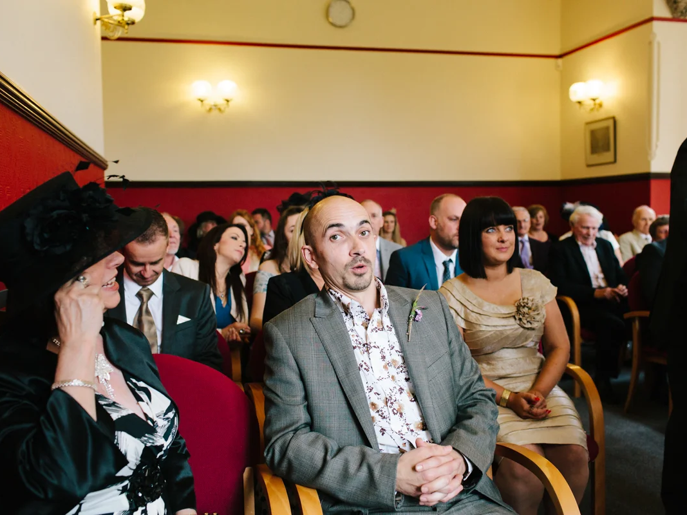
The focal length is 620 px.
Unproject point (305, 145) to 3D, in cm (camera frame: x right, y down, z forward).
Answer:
(-53, -156, 872)

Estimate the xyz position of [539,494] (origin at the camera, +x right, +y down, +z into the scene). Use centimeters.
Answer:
(70, 84, 219)

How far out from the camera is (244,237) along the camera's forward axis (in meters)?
3.95

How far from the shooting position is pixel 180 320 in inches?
105

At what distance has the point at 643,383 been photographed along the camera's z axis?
4.78 metres

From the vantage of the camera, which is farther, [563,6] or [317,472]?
[563,6]

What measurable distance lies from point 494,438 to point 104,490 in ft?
3.56

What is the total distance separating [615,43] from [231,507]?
7.97 m

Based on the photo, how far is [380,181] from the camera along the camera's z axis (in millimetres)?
8974

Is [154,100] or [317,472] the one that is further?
[154,100]

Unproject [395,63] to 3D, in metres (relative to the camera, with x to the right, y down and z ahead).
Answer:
(0.74, -2.77, 8.85)

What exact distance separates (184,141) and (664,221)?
607 cm

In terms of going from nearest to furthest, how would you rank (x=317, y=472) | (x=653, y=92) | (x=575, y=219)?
(x=317, y=472)
(x=575, y=219)
(x=653, y=92)

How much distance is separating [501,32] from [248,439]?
8.53 metres

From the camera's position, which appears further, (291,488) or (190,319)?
(190,319)

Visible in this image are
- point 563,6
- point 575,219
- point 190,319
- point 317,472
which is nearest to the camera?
point 317,472

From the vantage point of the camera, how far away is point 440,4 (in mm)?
8891

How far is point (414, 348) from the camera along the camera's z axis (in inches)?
73.9

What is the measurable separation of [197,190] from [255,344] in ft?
20.7

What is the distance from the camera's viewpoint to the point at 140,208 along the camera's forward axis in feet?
5.28

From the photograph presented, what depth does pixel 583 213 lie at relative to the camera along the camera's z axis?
16.4 feet

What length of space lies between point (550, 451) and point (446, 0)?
7.95 metres

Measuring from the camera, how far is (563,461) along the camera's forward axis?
2.29 m
